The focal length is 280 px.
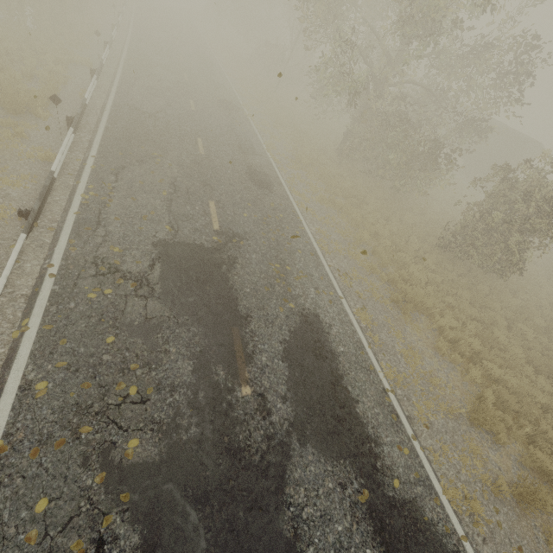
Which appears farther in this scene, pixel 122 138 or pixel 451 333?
pixel 122 138

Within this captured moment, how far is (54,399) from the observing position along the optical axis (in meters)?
4.28

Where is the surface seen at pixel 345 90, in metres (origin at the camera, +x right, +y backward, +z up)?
(3.07, -12.38, 8.33)

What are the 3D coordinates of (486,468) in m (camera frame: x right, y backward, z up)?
(4.87, -6.39, -4.45)

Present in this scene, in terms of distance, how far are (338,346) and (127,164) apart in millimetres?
8815

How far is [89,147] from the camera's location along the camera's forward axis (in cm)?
931

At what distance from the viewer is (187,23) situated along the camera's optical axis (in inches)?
1351

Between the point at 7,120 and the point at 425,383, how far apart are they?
14.7 m

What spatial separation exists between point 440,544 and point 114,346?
6.73 m

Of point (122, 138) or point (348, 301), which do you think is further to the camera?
point (122, 138)

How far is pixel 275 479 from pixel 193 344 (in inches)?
109

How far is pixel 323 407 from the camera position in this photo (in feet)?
18.7

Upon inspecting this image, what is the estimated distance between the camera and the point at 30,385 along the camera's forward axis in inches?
170

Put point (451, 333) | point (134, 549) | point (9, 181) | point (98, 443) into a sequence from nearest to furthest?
point (134, 549), point (98, 443), point (9, 181), point (451, 333)

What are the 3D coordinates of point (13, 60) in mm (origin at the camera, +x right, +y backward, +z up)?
(-11062, -11625, 9064)

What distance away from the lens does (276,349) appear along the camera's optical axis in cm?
624

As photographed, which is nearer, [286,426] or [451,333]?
[286,426]

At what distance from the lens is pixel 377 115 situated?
1550 cm

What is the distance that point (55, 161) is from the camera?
7.78 meters

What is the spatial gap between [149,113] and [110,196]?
6944 mm

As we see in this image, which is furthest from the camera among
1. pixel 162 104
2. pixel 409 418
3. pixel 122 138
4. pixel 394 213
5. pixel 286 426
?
pixel 394 213

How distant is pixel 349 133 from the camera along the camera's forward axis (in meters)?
17.9

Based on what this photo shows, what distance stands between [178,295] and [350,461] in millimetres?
4861
